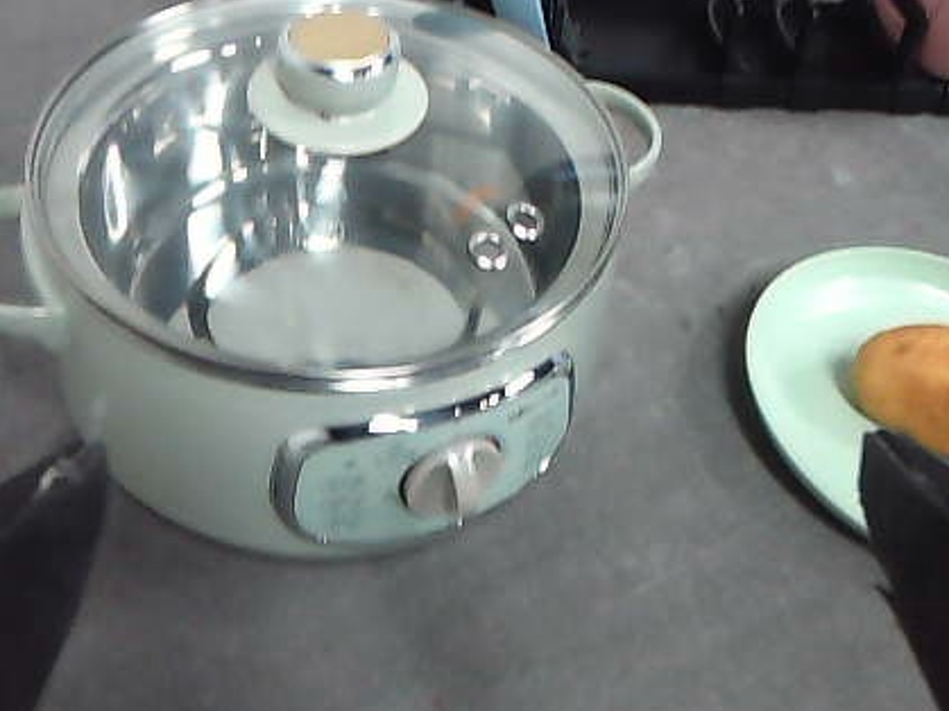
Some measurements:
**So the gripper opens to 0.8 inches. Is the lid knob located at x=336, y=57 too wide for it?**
Yep.

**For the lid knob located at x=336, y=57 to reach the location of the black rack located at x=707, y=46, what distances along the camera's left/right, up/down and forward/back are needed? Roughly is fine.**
Right: 8 inches, up: 3 inches and forward: 14 inches.

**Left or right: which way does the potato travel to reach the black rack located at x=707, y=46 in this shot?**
Left.

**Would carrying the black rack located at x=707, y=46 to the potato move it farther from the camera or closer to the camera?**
Closer.

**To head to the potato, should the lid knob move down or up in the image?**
Down.

